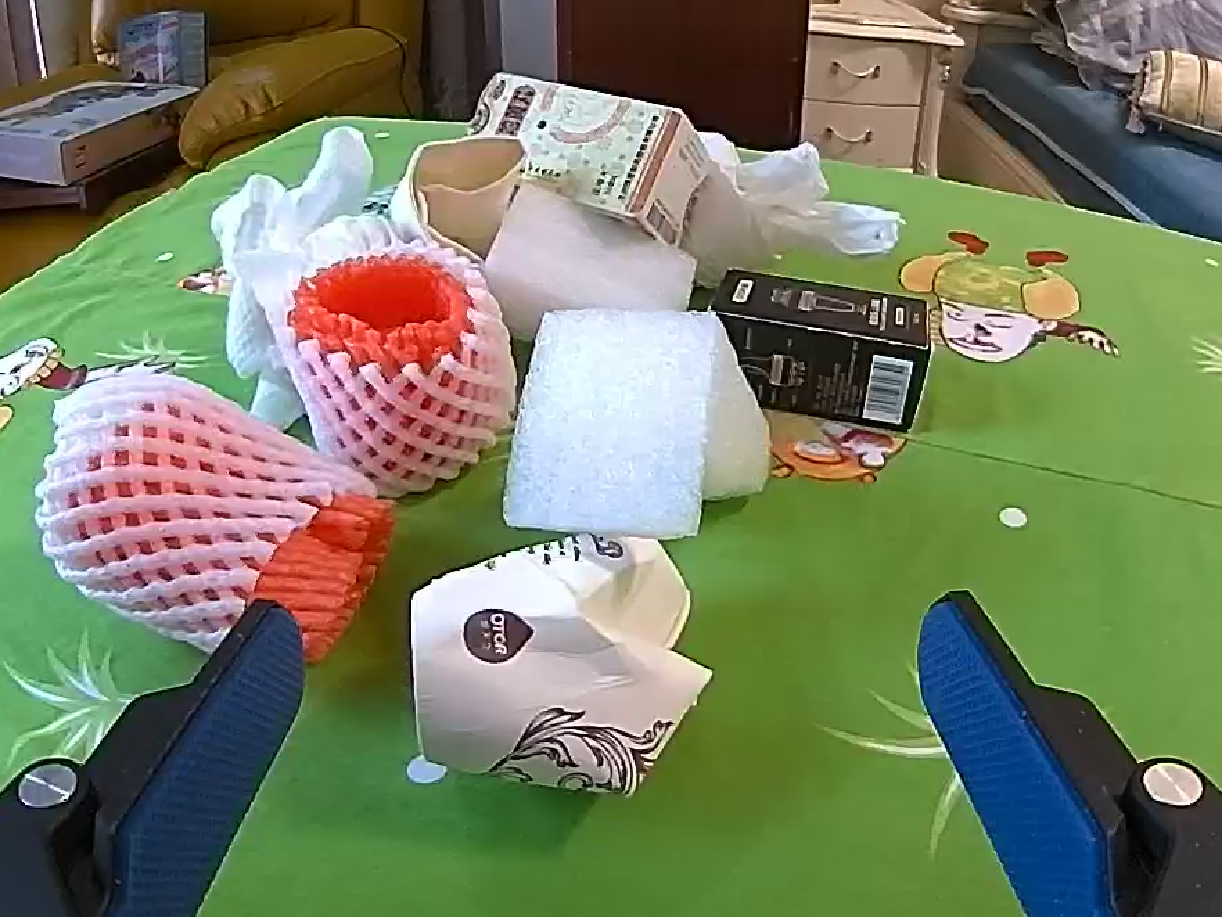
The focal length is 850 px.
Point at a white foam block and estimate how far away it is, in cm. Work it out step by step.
Pixel: (620, 391)
Edges: (597, 532), (634, 312)
Size in pixels = √((634 - 597)² + (532 - 312)²) = 223 px
Physical size ≈ 5.9 cm
Depth = focal length · physical size / size in pixels = 850 · 5.9 / 223 = 22.5 cm
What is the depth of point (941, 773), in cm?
19.2
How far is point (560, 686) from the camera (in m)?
0.175
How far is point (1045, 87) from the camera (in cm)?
144.1
